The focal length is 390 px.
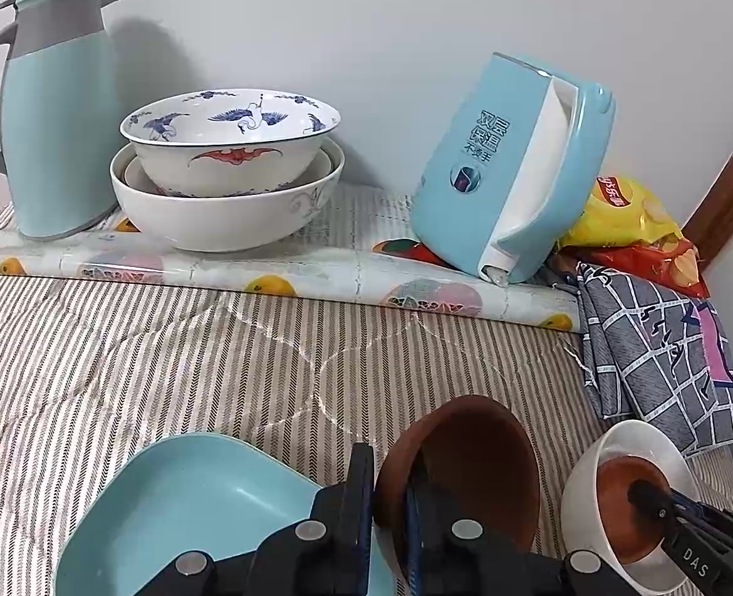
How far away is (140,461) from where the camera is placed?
0.479ft

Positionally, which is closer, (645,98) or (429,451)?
(429,451)

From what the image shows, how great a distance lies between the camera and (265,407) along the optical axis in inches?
8.68

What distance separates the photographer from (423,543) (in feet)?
0.21

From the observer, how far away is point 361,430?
0.737 feet

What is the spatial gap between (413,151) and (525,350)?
0.25 metres

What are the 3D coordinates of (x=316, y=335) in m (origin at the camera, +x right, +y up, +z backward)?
(-0.035, -0.026, -0.266)

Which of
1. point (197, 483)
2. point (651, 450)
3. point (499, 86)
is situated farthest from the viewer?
point (499, 86)

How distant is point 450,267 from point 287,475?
24.3 cm

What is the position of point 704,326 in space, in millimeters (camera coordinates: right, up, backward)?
(383, -14, -314)

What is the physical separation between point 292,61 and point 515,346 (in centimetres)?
34.2

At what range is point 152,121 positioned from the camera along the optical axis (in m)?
0.28

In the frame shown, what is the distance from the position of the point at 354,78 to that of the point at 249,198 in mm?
212

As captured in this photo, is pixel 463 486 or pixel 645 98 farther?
pixel 645 98

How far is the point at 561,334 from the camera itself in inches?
12.99

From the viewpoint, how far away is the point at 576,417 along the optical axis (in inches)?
10.52

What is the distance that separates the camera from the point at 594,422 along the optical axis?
268 mm

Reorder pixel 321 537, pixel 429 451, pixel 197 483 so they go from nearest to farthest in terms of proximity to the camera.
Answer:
pixel 321 537
pixel 429 451
pixel 197 483

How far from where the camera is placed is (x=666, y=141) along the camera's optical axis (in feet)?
1.25

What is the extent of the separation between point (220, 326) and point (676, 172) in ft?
2.01

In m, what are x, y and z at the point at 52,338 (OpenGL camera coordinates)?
(-0.230, -0.018, -0.212)

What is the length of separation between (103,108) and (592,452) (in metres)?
0.45

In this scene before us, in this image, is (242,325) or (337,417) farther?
(242,325)
